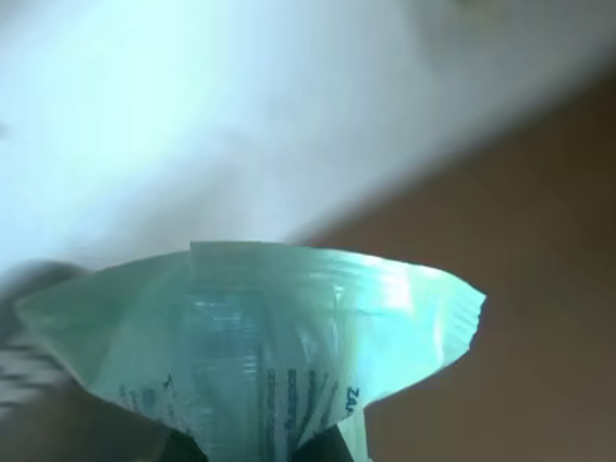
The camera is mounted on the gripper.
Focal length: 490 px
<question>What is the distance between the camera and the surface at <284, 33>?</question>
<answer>40.1 cm</answer>
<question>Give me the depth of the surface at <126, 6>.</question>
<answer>34.0 cm</answer>
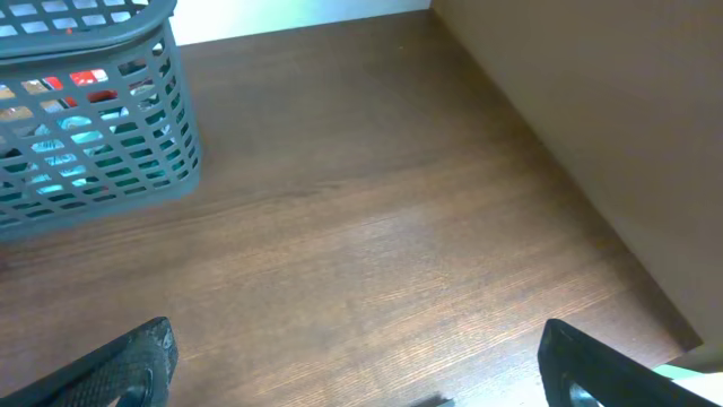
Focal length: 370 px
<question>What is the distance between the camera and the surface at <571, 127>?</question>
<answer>59.2 cm</answer>
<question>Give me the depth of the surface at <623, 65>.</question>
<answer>49.0 cm</answer>
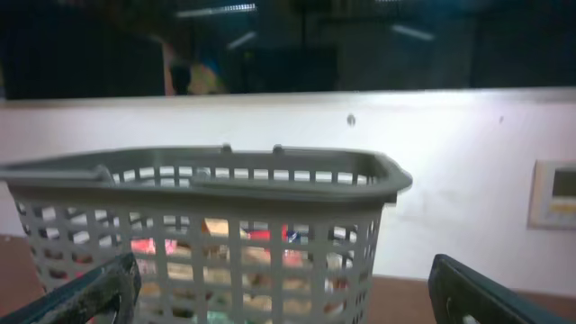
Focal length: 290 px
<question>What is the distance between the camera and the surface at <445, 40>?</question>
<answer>58.7 cm</answer>
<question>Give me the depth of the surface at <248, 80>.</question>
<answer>67.8 cm</answer>
